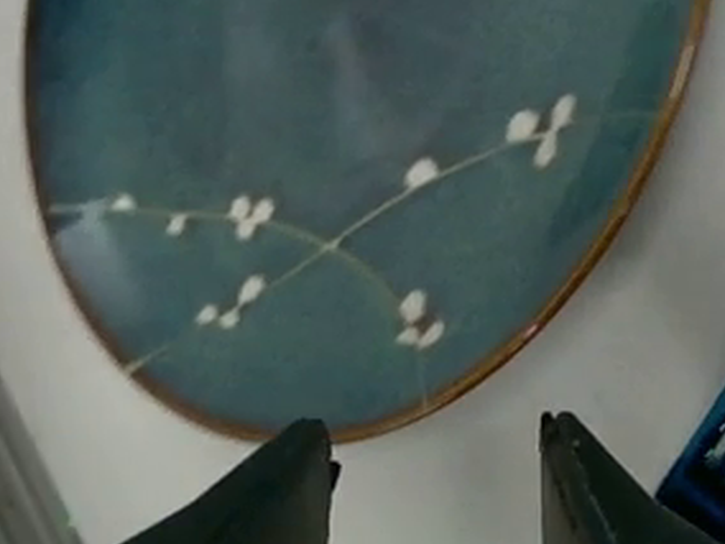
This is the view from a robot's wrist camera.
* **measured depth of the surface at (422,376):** 210 mm
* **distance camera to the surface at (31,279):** 358 mm
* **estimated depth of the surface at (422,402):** 206 mm
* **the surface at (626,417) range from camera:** 206 mm
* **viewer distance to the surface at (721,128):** 196 mm
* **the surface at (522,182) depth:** 208 mm
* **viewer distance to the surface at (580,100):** 198 mm
